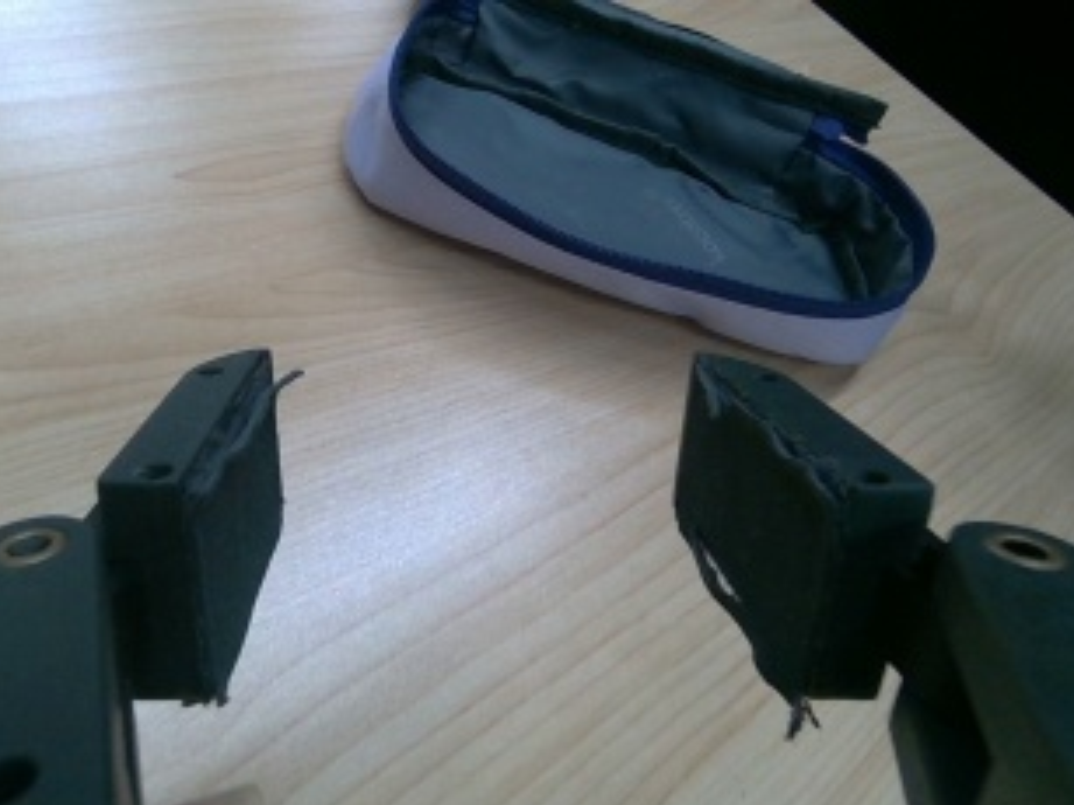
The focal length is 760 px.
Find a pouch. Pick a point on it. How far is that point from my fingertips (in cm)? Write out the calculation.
Where the fingertips would meet: pixel (467, 387), depth: about 10.8 cm
Pouch: pixel (575, 134), depth: about 32.0 cm
Ahead = object depth - fingertip depth = 32.0 - 10.8 = 21.2 cm
Right of the fingertips: about 5.5 cm
Down from the fingertips: about -11.6 cm
Total distance = sqrt(ahead^2 + right^2 + down^2) = sqrt(21.2^2 + 5.5^2 + (-11.6)^2) = 24.8 cm
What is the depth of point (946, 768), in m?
0.067
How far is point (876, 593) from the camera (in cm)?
7.6
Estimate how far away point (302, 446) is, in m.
0.209
